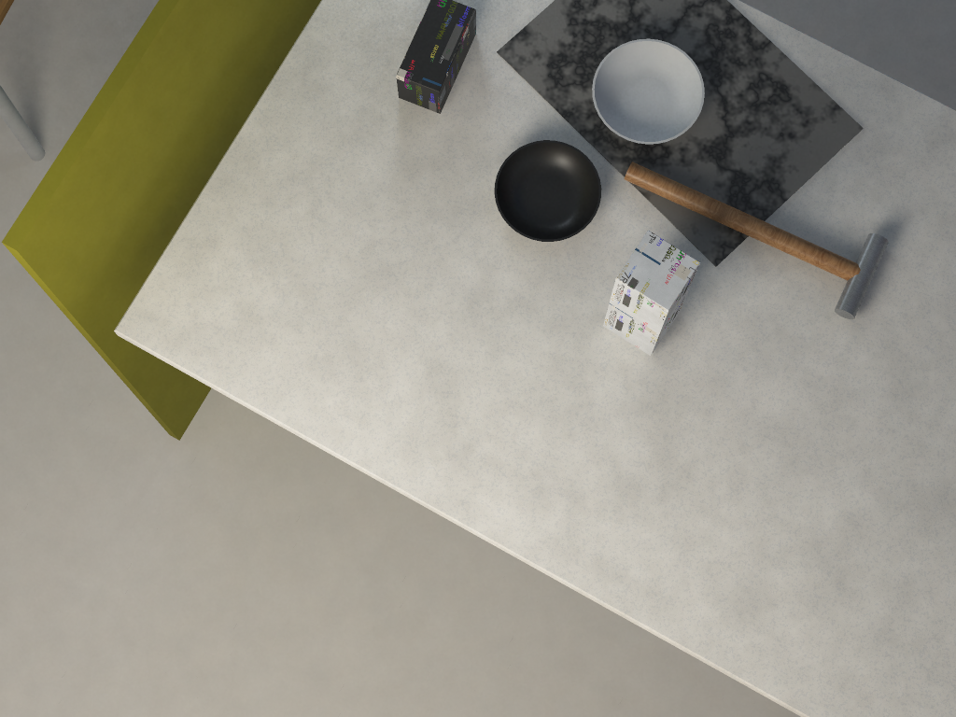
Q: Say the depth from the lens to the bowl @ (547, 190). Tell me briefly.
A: Depth: 2.29 m.
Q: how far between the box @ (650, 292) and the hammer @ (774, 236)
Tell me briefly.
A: Roughly 0.29 m.
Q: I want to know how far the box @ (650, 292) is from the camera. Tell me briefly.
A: Its depth is about 2.04 m.
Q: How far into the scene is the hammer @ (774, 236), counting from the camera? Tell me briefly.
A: 2.25 m from the camera.
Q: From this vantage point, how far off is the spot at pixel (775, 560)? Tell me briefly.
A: Roughly 2.18 m.
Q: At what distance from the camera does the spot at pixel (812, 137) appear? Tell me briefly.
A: I'd estimate 2.31 m.
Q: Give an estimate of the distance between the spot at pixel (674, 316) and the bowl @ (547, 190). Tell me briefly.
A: Around 0.24 m.
